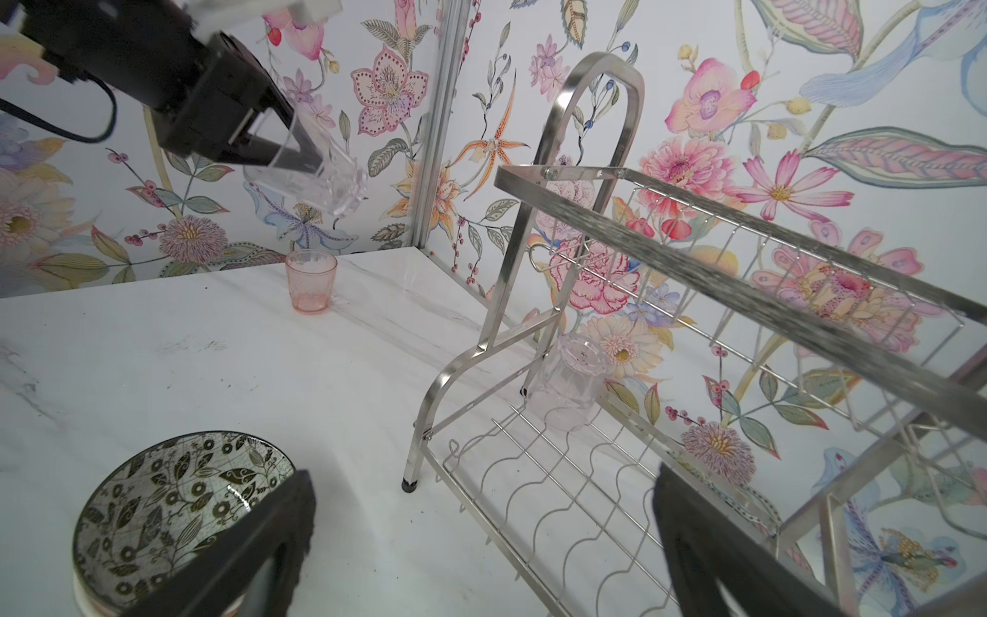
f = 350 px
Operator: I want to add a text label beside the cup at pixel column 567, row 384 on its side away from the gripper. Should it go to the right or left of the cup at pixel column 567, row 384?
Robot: Right.
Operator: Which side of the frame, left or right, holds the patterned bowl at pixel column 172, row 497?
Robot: Left.
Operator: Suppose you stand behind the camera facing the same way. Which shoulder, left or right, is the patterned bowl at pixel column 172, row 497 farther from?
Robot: Right.
